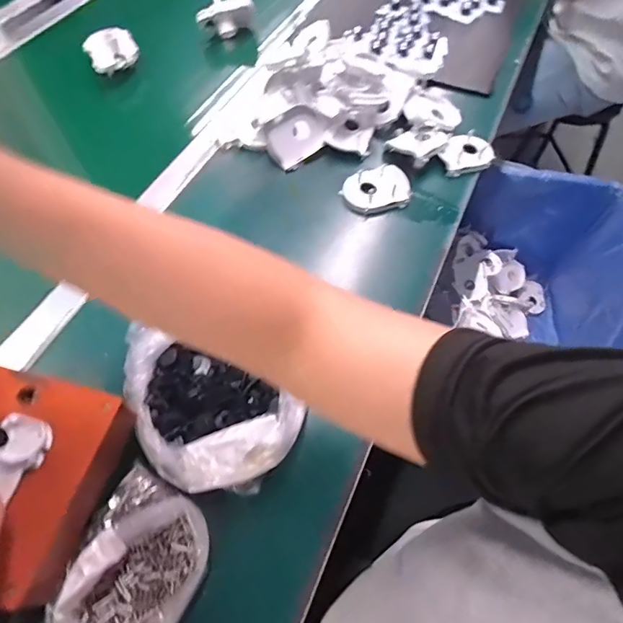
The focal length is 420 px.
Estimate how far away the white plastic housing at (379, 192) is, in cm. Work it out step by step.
Edge pixels: (341, 196), (408, 179)
True size ≈ 9.3 cm
Size in pixels = √((408 − 341)² + (196 − 179)²) = 69 px
Depth = focal length × true size ÷ size in pixels = 420 × 9.3 ÷ 69 = 56.6 cm
